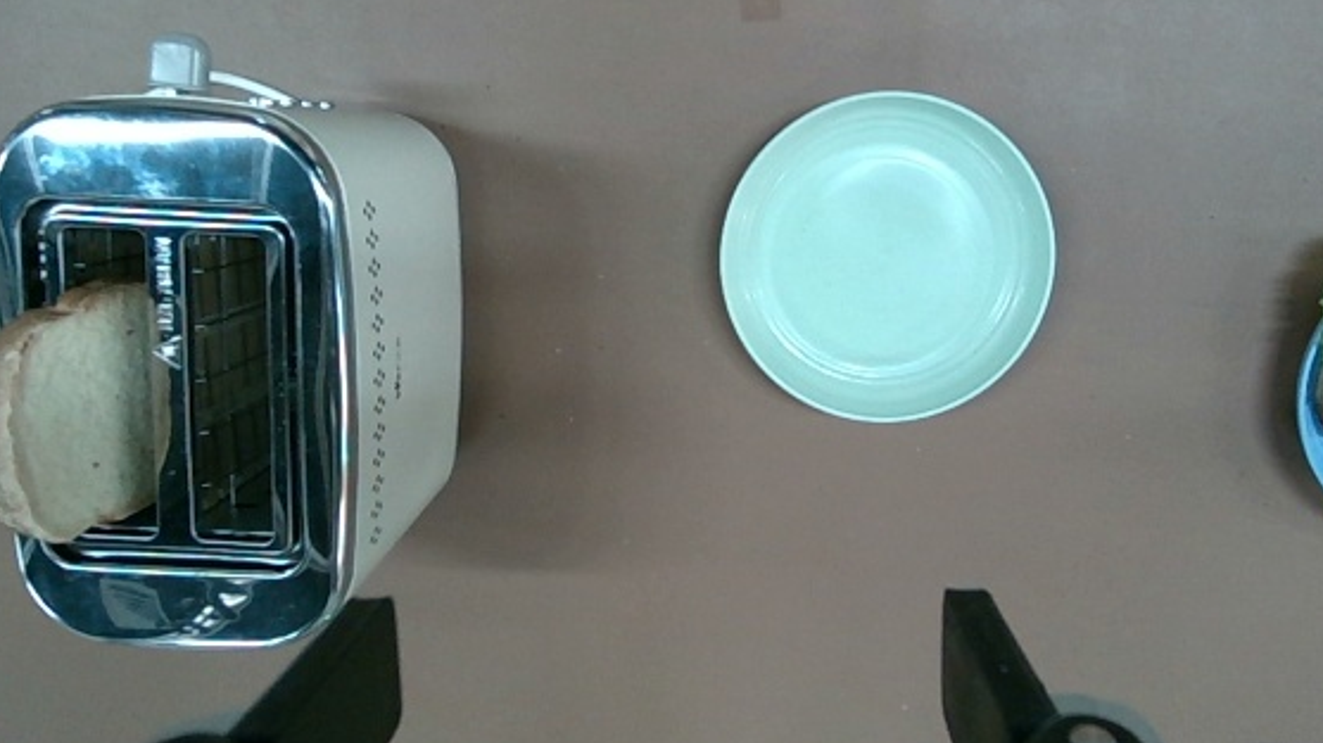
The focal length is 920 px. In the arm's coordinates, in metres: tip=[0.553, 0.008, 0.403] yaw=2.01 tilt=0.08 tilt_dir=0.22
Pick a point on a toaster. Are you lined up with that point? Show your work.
Toaster: pixel (286, 226)
Going straight down, the gripper lands at: (727, 266)
Gap right in the image ~ -0.181 m
Gap up in the image ~ 0.046 m
Image right, in the arm's axes = (cos(yaw), sin(yaw)) = (cos(2.01), sin(2.01)) = (-0.425, 0.905)
Image up, in the arm's axes = (-sin(yaw), cos(yaw)) = (-0.905, -0.425)
Move = gap right * image right + gap up * image up = -0.181 * (-0.425, 0.905) + 0.046 * (-0.905, -0.425) = (0.035, -0.183) m
Goal = tip + move = (0.553, 0.008) + (0.035, -0.183) = (0.588, -0.175) m
Length of the move = sqrt(0.035**2 + (-0.183)**2) = 0.186 m
Lined up (within 0.02 m)? 0.186 >= 0.02, so no
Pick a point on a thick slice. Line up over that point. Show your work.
Thick slice: pixel (70, 416)
Going straight down, the gripper lands at: (727, 266)
Gap right in the image ~ -0.266 m
Gap up in the image ~ -0.028 m
Image right, in the arm's axes = (cos(yaw), sin(yaw)) = (cos(2.01), sin(2.01)) = (-0.425, 0.905)
Image up, in the arm's axes = (-sin(yaw), cos(yaw)) = (-0.905, -0.425)
Move = gap right * image right + gap up * image up = -0.266 * (-0.425, 0.905) + (-0.028) * (-0.905, -0.425) = (0.138, -0.229) m
Goal = tip + move = (0.553, 0.008) + (0.138, -0.229) = (0.691, -0.221) m
Length of the move = sqrt(0.138**2 + (-0.229)**2) = 0.267 m
Lined up before the move (within 0.02 m)? 0.267 >= 0.02, so no
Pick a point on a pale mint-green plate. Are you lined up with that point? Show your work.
Pale mint-green plate: pixel (887, 238)
Going straight down, the gripper lands at: (727, 266)
Gap right in the image ~ 0.097 m
Gap up in the image ~ 0.013 m
Image right, in the arm's axes = (cos(yaw), sin(yaw)) = (cos(2.01), sin(2.01)) = (-0.425, 0.905)
Image up, in the arm's axes = (-sin(yaw), cos(yaw)) = (-0.905, -0.425)
Move = gap right * image right + gap up * image up = 0.097 * (-0.425, 0.905) + 0.013 * (-0.905, -0.425) = (-0.053, 0.082) m
Goal = tip + move = (0.553, 0.008) + (-0.053, 0.082) = (0.500, 0.090) m
Length of the move = sqrt((-0.053)**2 + 0.082**2) = 0.098 m
Lined up (within 0.02 m)? 0.098 >= 0.02, so no
